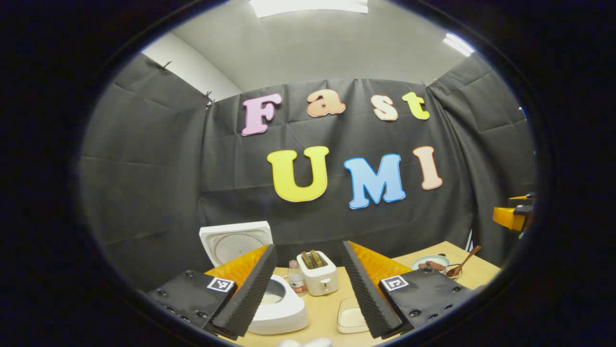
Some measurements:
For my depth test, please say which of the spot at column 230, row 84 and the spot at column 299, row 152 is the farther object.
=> The spot at column 230, row 84.
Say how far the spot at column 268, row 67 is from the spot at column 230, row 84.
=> 767 mm.
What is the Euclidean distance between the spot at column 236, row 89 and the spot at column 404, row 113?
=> 2805 mm.
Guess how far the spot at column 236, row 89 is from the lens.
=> 2257 mm.
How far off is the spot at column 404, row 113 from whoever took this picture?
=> 891 mm.
